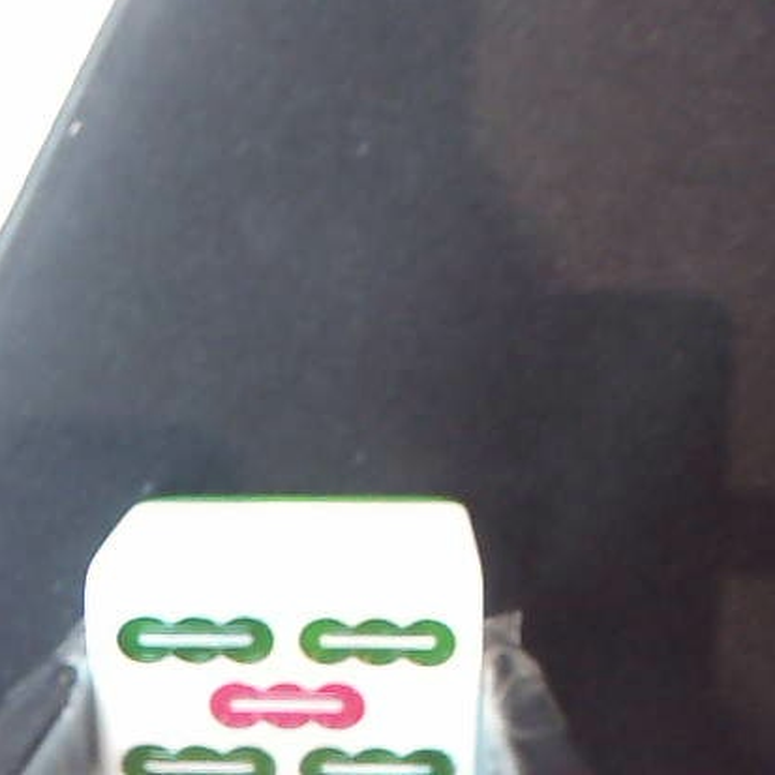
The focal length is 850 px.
(1) What's the depth of the end tile in this frame?
Solution: Roughly 3.6 inches.
(2) What's the end-effector-frame vertical offset between the gripper's line and the end tile?
Solution: It's 0.1 inches up.
